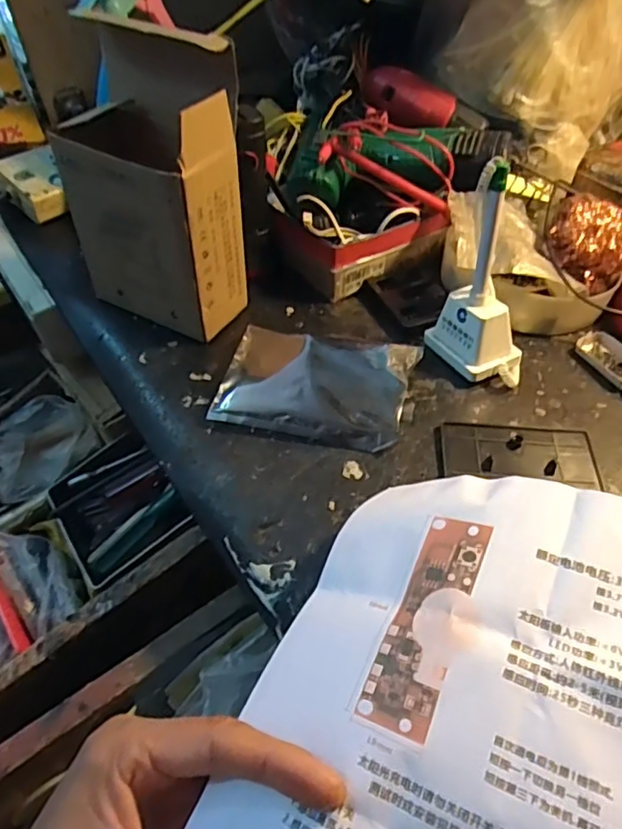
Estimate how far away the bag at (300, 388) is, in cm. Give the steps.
Endpoints: (222, 378), (403, 410)
Actual size ≈ 12.5 cm
Size in the image = √((403 - 222)² + (410 - 378)²) = 184 px
Focal length ≈ 570 px
Distance from the camera = focal length × actual size / size in the image = 570 × 12.5 / 184 = 38.7 cm
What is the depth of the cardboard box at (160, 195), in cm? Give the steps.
Endpoints: (139, 20), (153, 323)
Actual size ≈ 21.0 cm
Size in the image = √((153 - 139)² + (323 - 20)²) = 303 px
Distance from the camera = focal length × actual size / size in the image = 570 × 21.0 / 303 = 39.5 cm
